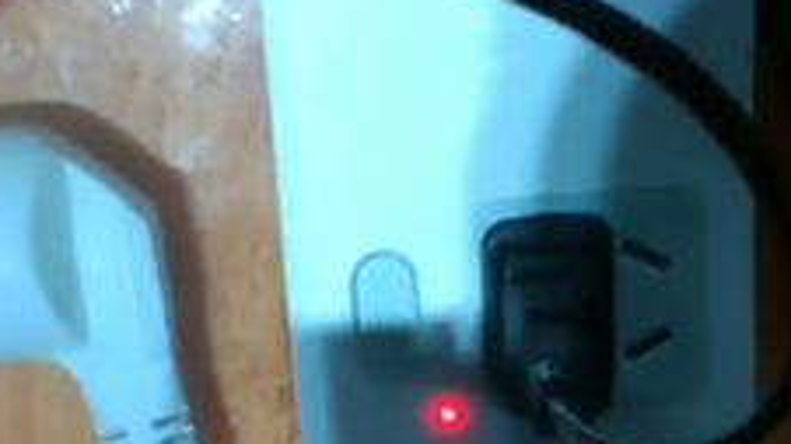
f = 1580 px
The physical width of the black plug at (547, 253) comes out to 0.02 metres.
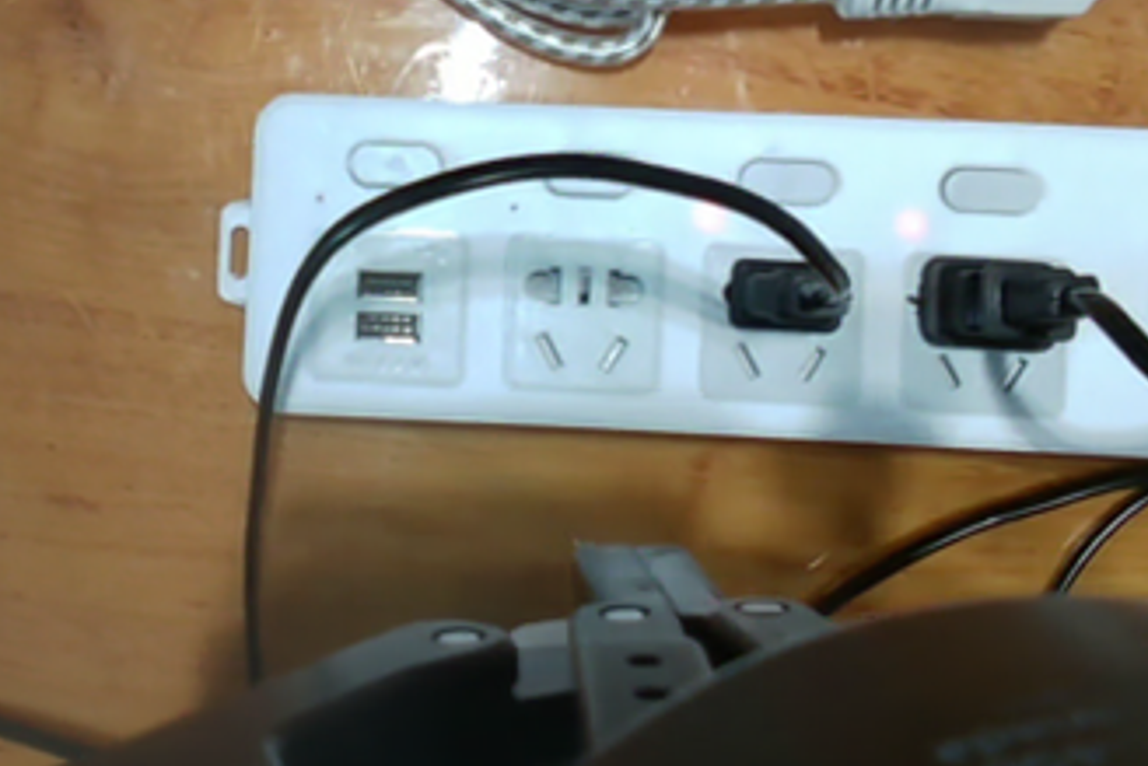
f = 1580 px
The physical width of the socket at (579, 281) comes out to 0.03 metres.
